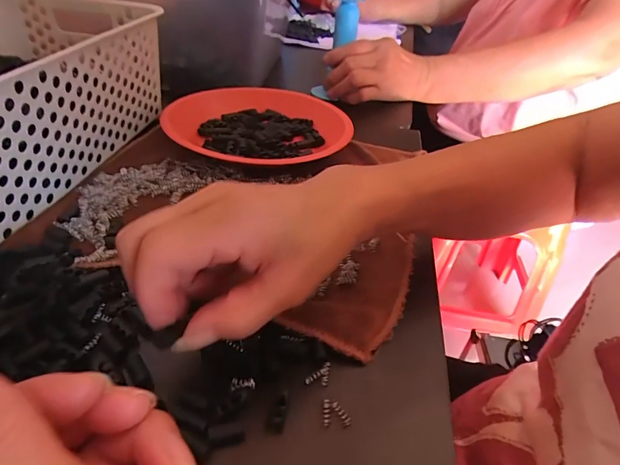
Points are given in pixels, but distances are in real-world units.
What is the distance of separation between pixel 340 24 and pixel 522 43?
262 millimetres

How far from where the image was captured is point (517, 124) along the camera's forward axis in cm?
78.0

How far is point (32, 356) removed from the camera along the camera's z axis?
22.5cm

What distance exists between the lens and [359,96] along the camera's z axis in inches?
21.99

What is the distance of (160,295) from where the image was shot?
0.18m

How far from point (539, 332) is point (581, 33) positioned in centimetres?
52.7

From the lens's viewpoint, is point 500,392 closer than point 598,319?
No

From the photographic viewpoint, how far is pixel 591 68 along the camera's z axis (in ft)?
1.87

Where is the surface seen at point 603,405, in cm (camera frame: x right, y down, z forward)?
(13.1, 7.7, 18.0)

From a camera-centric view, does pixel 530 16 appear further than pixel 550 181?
Yes

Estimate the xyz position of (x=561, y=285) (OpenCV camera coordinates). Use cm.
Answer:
(67.4, 14.3, 108.2)

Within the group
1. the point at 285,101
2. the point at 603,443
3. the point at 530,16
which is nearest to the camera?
the point at 603,443

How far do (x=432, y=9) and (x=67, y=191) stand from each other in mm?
1015

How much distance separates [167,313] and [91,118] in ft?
0.82

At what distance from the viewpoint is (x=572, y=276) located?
3.532 feet

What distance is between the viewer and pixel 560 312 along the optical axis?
3.507 ft

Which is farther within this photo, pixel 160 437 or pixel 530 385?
pixel 530 385

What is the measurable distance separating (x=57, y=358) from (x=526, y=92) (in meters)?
0.65

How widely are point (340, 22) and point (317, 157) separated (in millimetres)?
288

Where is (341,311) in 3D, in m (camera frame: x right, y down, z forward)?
(0.021, 0.052, 0.268)

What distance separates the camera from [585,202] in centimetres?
30.8

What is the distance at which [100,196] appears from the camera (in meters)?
0.34

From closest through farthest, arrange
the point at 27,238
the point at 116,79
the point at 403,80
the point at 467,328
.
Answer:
the point at 27,238, the point at 116,79, the point at 403,80, the point at 467,328
